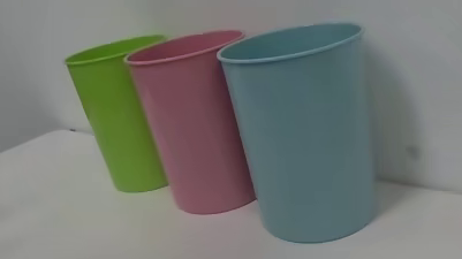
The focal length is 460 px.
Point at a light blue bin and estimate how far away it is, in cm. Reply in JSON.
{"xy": [302, 114], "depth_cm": 45.5}
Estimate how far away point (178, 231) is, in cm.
60.0
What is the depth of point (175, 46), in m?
0.672
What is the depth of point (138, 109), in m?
0.673
